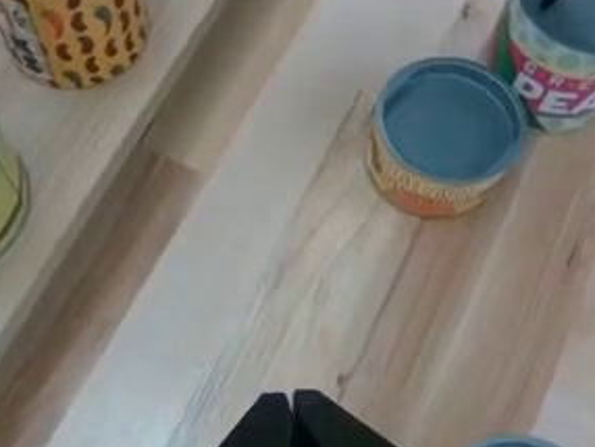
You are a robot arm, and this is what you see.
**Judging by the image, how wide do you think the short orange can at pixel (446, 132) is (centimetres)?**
~7.2 centimetres

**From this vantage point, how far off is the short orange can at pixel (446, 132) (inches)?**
~11.6 inches

